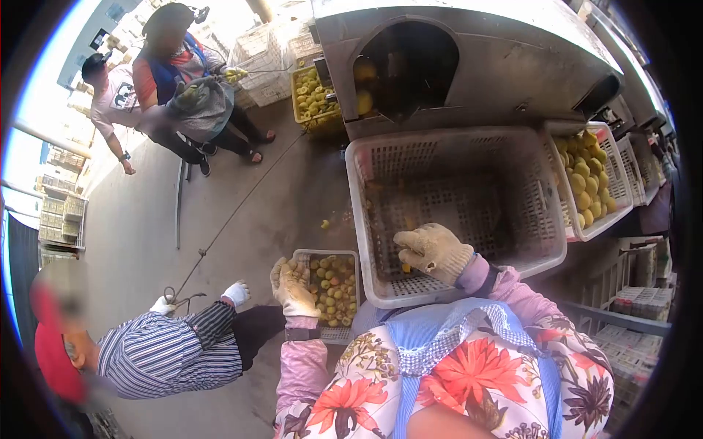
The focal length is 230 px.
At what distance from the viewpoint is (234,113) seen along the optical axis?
1420 millimetres

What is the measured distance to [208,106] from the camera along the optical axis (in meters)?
1.022

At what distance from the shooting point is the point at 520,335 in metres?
0.166

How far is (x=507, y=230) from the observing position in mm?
620

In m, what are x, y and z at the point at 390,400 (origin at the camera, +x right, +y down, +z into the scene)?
(0.044, 0.168, 0.158)

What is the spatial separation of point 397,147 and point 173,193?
2.225m

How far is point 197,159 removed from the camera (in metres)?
1.692

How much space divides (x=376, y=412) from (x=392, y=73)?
0.544 metres

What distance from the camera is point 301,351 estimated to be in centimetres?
34.3

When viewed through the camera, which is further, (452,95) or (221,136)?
(221,136)

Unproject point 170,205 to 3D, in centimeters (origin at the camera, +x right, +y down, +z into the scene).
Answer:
(-168.8, -15.2, 172.1)

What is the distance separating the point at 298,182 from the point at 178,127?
3.054 ft

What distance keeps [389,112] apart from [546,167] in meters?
0.455

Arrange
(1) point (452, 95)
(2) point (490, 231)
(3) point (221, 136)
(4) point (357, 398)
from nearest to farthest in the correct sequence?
(4) point (357, 398) < (1) point (452, 95) < (2) point (490, 231) < (3) point (221, 136)

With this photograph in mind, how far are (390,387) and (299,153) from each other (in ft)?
5.282

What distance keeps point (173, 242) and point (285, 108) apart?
1631mm

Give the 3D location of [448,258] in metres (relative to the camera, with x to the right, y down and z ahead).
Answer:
(0.167, 0.059, 0.331)

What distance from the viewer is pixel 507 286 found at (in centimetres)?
28.3

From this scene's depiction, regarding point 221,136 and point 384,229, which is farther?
point 221,136

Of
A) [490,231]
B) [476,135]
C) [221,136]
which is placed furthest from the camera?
[221,136]

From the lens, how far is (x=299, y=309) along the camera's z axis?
38.6 cm

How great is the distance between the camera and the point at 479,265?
12.43 inches

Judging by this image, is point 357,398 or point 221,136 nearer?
point 357,398
